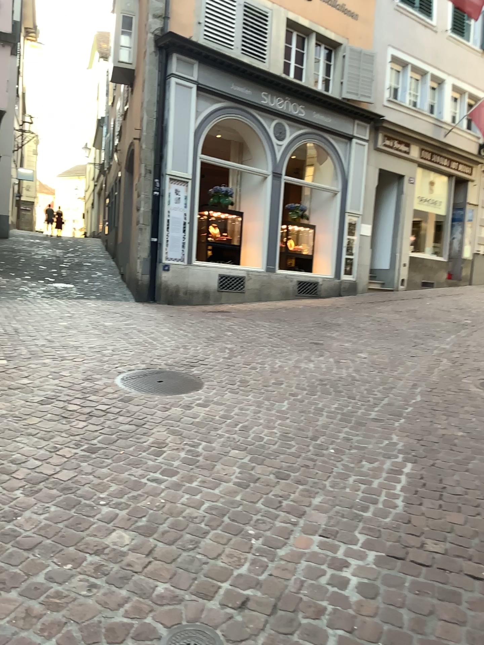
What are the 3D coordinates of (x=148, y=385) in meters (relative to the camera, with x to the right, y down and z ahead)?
(-0.72, 0.55, 4.22)

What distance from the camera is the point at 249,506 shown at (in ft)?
8.41

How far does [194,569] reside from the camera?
2.06 m

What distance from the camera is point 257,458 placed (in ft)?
10.2

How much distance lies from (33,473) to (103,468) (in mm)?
341

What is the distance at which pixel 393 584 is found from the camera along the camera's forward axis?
2037mm

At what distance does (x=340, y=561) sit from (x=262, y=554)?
0.32 m

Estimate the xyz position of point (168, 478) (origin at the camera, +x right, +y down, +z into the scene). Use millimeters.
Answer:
(-369, 836, 2748)

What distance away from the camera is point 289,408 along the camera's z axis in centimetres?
404

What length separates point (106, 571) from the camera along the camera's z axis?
1994mm

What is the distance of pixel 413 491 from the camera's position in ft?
9.20

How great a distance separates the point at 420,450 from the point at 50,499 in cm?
218

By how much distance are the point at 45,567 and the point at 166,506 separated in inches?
24.4

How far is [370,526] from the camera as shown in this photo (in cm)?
244

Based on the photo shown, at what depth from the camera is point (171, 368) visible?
4.77 meters

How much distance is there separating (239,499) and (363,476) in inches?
30.2

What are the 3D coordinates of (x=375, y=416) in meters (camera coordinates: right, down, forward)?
(1.00, 0.75, 4.00)

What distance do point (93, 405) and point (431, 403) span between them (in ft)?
8.62
